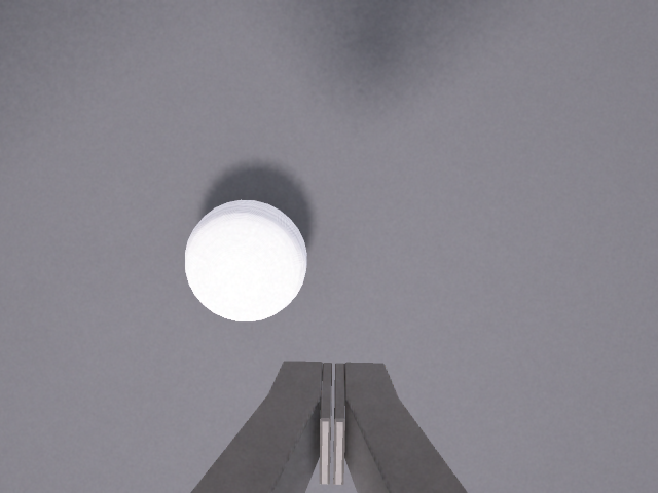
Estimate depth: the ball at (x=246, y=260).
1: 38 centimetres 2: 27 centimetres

2

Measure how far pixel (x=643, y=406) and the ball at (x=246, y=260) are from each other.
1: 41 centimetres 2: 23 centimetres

2

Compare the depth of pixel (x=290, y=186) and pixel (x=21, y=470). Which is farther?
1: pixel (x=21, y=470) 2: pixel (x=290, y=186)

1

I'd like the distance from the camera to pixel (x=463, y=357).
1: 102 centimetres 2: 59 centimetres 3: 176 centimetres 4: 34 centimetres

4

